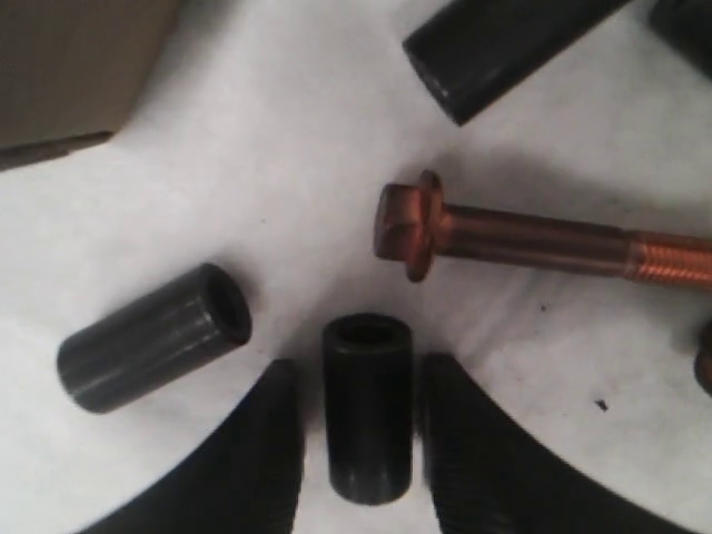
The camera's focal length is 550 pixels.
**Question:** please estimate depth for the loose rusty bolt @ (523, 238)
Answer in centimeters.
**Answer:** Approx. 10.1 centimeters.

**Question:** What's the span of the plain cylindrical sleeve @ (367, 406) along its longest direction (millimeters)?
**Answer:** Approx. 37 millimeters.

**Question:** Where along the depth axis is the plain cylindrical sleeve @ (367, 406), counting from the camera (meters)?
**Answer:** Approx. 0.105 meters.

